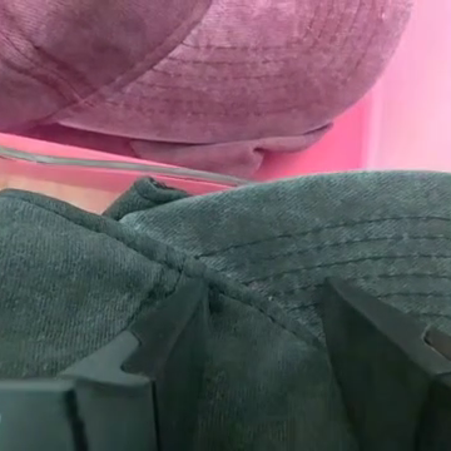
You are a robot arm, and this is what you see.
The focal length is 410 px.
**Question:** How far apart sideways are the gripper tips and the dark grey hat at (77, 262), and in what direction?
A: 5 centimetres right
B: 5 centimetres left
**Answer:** B

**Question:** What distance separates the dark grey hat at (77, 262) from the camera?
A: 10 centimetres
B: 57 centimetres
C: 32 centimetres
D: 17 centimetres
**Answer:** A

